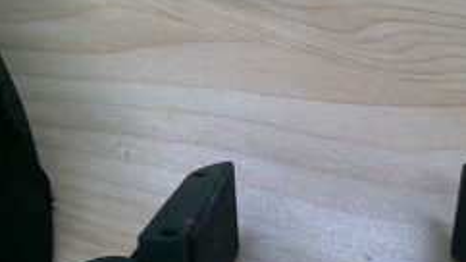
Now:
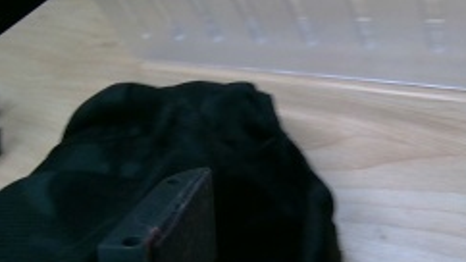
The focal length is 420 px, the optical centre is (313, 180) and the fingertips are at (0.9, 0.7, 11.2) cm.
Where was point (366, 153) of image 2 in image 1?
[122, 30]
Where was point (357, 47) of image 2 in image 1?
out of view
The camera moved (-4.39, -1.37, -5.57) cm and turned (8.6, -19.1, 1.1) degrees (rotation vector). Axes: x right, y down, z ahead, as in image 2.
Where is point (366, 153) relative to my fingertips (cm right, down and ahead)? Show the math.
In image 1: (122, 30)
Lens distortion: small
With the camera's turn undone = (122, 30) rotated by (-8.6, 19.1, -1.1) degrees = (276, 110)
Shift in x = 276 - 366 = -90 px
Pixels from centre = 276 - 313 = -37 px
Depth = (focal length * move right - pixels from centre * move ahead) / shift = (420 * (-4.39) - (-37) * (-5.57)) / (-90) = (-1843.8 - 206.09) / (-90) = -2049.89 / (-90) = 22.8 cm
Right of the camera = (x - centre x) * depth / focal length = (366 - 313) * 22.8 / 420 = 2.9 cm
Down from the camera = (y - centre y) * depth / focal length = (153 - 180) * 22.8 / 420 = -1.5 cm
From the fingertips = (right, down, depth) - fingertips = (2.9, -1.5, 22.8) - (0.9, 0.7, 11.2) = (2.0, -2.2, 11.6) cm
Is that point where the fingertips would close? no
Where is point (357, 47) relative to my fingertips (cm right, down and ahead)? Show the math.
In image 1: out of view, so can't triangulate
Estimated depth: about 24.1 cm
Right of the camera = (x - centre x) * depth / focal length = (357 - 313) * 24.1 / 420 = 2.5 cm
Down from the camera = (y - centre y) * depth / focal length = (47 - 180) * 24.1 / 420 = -7.6 cm
From the fingertips = (right, down, depth) - fingertips = (2.5, -7.6, 24.1) - (0.9, 0.7, 11.2) = (1.6, -8.3, 12.9) cm
Is that point where the fingertips would close? no
